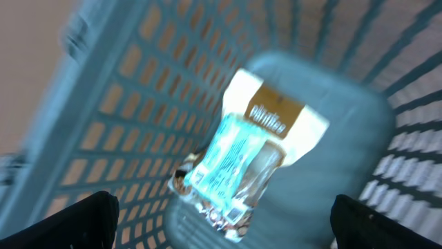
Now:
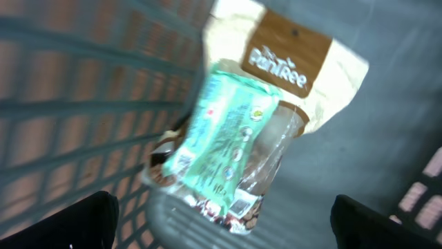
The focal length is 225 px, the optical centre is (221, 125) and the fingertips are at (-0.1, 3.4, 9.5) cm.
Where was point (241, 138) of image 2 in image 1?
[239, 161]
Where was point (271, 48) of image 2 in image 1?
[265, 106]
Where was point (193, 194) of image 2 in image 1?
[201, 202]
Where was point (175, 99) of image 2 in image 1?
[199, 134]
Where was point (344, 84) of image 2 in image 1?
[311, 133]
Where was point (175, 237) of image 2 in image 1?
[182, 242]
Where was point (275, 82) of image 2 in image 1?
[265, 127]
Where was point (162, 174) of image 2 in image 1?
[182, 185]
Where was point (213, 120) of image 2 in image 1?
[222, 148]
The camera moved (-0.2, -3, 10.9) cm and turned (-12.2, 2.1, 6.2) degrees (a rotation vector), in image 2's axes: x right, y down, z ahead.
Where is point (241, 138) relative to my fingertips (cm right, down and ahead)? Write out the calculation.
In image 1: (239, 161)
Lens distortion: small
Corrected for the turn = (239, 161) rotated by (12.2, -2.1, -6.2) degrees = (232, 111)
Disparity in y = 111 - 138 = -27 px
Pixels from centre = 111 - 125 = -14 px
Depth = (focal length * move down - pixels from centre * move ahead) / disparity = (225 * (-3) - (-14) * 10.9) / (-27) = (-675 - (-152.6)) / (-27) = -522.4 / (-27) = 19.3 cm
Right of the camera = (x - centre x) * depth / focal length = (241 - 221) * 19.3 / 225 = 1.7 cm
Down from the camera = (y - centre y) * depth / focal length = (138 - 125) * 19.3 / 225 = 1.1 cm
From the fingertips = (right, down, depth) - fingertips = (1.7, 1.1, 19.3) - (-0.1, 3.4, 9.5) = (1.8, -2.3, 9.8) cm
Between the fingers? no
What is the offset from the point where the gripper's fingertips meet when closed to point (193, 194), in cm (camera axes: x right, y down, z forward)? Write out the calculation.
In image 1: (201, 202)
Lens distortion: small
Corrected for the turn = (201, 202) rotated by (12.2, -2.1, -6.2) degrees = (199, 154)
Disparity in y = 154 - 194 = -40 px
Pixels from centre = 154 - 125 = 29 px
Depth = (focal length * move down - pixels from centre * move ahead) / disparity = (225 * (-3) - 29 * 10.9) / (-40) = (-675 - 316.1) / (-40) = -991.1 / (-40) = 24.8 cm
Right of the camera = (x - centre x) * depth / focal length = (193 - 221) * 24.8 / 225 = -3.1 cm
Down from the camera = (y - centre y) * depth / focal length = (194 - 125) * 24.8 / 225 = 7.6 cm
From the fingertips = (right, down, depth) - fingertips = (-3.1, 7.6, 24.8) - (-0.1, 3.4, 9.5) = (-3.0, 4.2, 15.3) cm
Between the fingers? no
